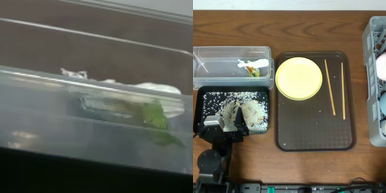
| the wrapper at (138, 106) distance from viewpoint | 25.2 centimetres. |
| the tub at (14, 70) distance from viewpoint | 23.7 centimetres. |
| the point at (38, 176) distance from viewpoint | 27.3 centimetres. |
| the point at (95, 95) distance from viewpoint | 24.5 centimetres. |
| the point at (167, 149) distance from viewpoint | 27.9 centimetres. |
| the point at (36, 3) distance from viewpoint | 33.9 centimetres. |
